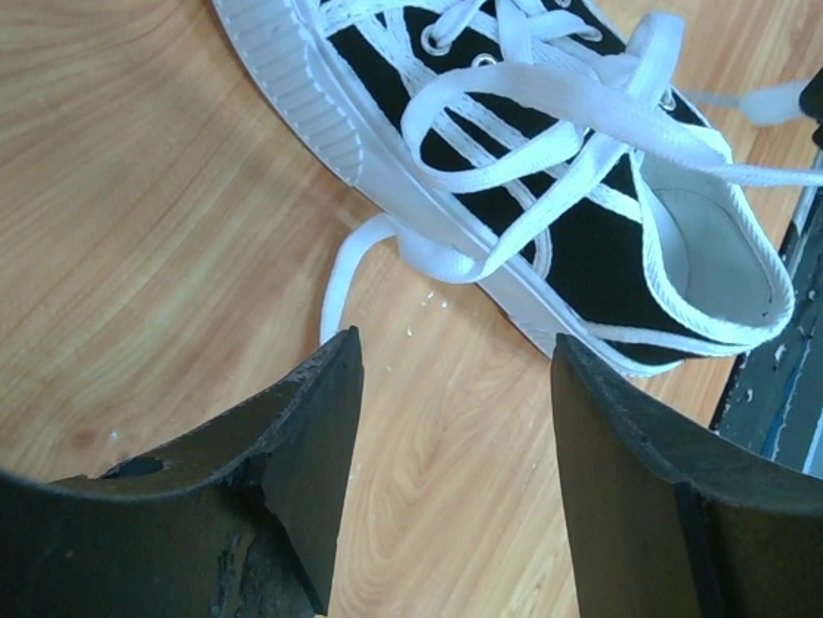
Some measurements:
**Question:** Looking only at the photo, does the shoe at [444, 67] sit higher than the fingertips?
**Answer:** yes

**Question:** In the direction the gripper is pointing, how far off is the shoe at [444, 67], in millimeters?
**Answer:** 73 millimeters

